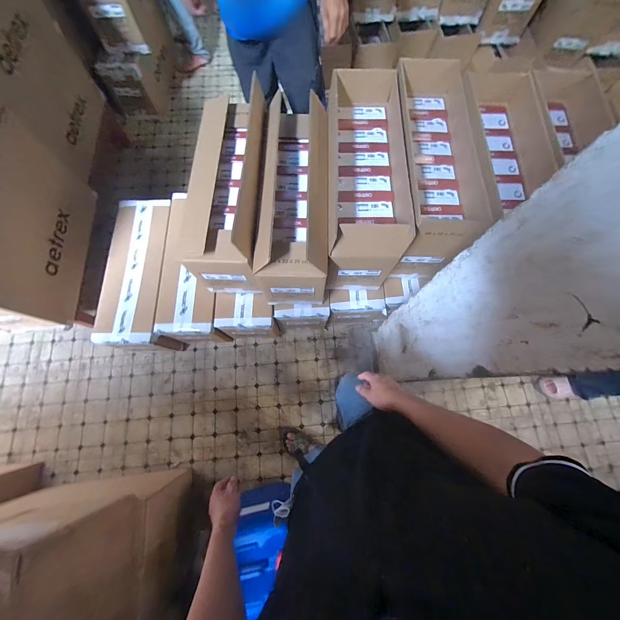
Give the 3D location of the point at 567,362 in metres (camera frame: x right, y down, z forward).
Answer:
(0.350, 0.072, 0.360)

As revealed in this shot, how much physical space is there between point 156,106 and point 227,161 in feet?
4.045

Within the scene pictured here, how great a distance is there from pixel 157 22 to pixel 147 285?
1764 millimetres

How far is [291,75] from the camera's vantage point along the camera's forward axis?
3.537 feet

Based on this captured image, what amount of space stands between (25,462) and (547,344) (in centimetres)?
195.5

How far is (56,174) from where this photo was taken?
3.893ft

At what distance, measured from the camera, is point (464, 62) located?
1.601 m

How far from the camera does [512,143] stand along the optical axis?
3.292 ft

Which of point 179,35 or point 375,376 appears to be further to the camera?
point 179,35

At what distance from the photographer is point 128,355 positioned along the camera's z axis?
132.0 centimetres

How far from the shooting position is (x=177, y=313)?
3.533 feet

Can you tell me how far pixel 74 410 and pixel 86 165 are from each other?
1.236 m

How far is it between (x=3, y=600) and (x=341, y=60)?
229.3cm

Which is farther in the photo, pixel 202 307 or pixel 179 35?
pixel 179 35

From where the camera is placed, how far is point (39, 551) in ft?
1.930

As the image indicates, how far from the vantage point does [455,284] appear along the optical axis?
0.599 m

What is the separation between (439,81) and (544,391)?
1.467 metres

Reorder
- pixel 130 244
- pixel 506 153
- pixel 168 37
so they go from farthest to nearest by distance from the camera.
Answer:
pixel 168 37 > pixel 130 244 > pixel 506 153

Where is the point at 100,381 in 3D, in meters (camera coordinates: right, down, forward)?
(-1.025, 0.349, 1.301)

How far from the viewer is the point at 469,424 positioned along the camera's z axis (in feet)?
1.273

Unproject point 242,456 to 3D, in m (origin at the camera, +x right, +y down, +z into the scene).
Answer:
(-0.311, 0.675, 1.220)

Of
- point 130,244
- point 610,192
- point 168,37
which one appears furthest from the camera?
point 168,37

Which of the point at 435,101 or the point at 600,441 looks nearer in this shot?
the point at 435,101
